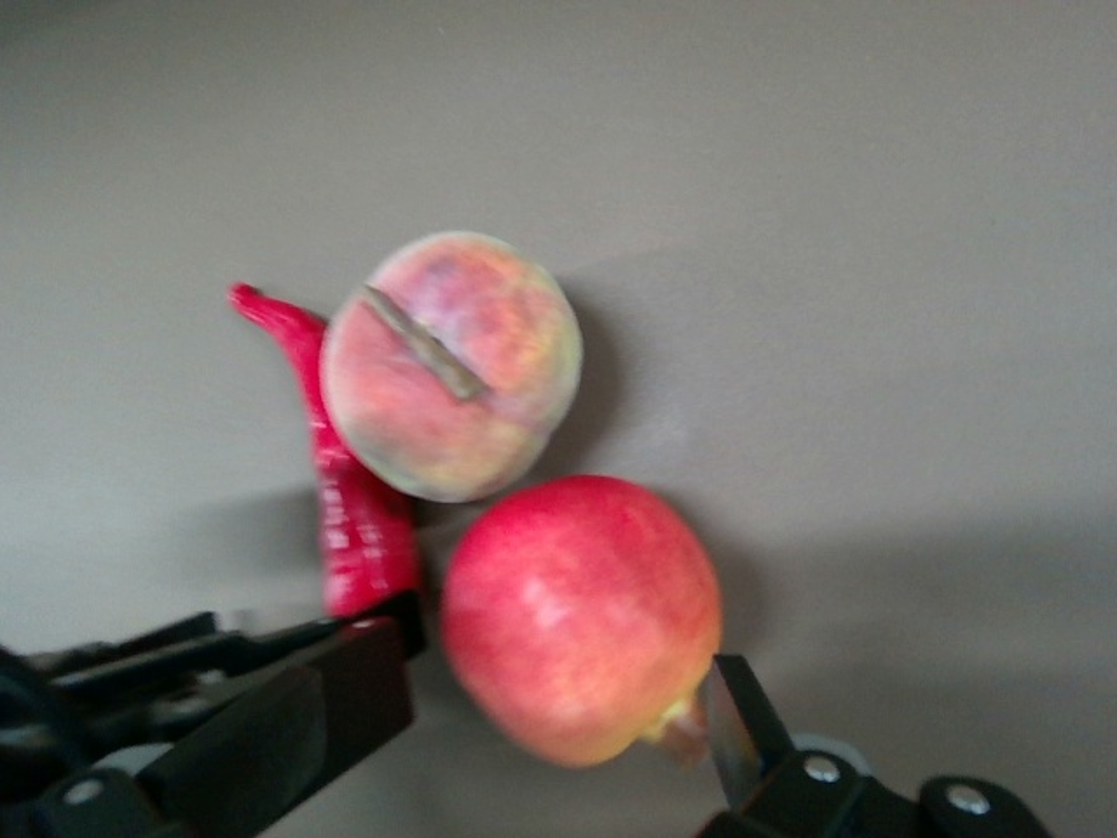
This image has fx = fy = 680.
Locate a pomegranate and estimate the distance from the camera (mm).

(580, 618), 167mm

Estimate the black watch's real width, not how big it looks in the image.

This image doesn't seem to have a black watch in it.

